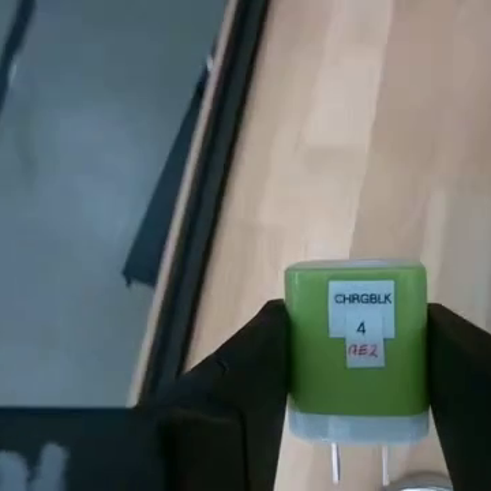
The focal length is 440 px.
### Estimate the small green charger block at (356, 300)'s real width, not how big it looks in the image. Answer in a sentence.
It's about 1.1 inches across.

